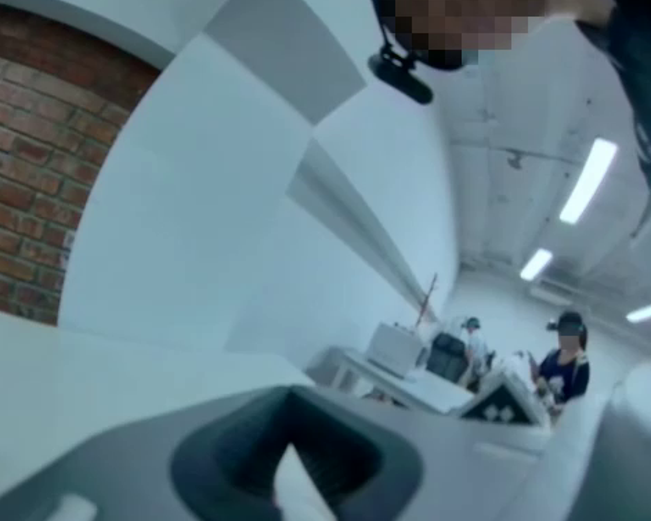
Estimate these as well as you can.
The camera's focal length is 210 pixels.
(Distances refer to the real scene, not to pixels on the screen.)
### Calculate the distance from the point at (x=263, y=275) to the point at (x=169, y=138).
545 mm.

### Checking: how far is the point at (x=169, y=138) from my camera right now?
314 mm.

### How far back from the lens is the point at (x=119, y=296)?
287 mm.

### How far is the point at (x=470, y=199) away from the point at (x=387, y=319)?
2188 mm.

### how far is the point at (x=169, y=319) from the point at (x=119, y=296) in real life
122 mm.

